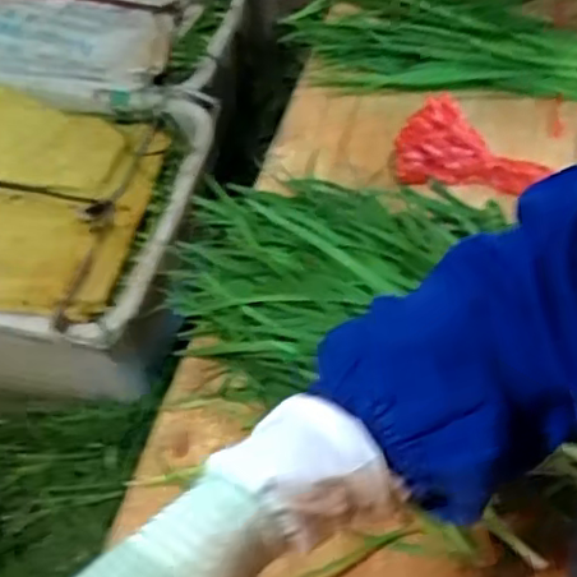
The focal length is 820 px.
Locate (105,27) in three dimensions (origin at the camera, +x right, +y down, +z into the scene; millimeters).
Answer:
(-370, -529, 1686)

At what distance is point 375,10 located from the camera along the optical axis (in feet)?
3.80

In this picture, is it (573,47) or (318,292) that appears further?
(573,47)

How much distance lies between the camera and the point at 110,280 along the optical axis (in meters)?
1.30

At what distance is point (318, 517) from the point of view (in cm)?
36.1

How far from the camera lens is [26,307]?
123.7cm

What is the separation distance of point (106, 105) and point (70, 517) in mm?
727

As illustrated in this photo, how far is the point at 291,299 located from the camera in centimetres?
79.7

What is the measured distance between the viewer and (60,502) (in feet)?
4.70

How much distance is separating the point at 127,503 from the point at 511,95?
0.68 m

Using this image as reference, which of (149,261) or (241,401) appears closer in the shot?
(241,401)

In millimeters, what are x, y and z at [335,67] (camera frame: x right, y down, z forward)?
(63, -299, 1102)

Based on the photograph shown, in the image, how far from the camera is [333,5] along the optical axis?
3.922 ft

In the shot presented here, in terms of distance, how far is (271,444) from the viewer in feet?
1.18

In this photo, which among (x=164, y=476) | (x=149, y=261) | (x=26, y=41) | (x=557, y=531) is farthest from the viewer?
(x=26, y=41)

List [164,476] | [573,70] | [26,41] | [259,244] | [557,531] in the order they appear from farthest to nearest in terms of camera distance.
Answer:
[26,41] → [573,70] → [259,244] → [164,476] → [557,531]

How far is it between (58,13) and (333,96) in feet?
2.83

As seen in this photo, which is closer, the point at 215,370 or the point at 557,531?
the point at 557,531

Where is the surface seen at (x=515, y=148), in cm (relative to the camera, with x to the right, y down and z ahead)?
(28.7, -17.8, 102.2)

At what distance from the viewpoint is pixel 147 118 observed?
149.6 cm

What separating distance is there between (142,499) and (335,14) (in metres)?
0.76

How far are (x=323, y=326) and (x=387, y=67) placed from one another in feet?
1.48

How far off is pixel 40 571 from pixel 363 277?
32.66 inches
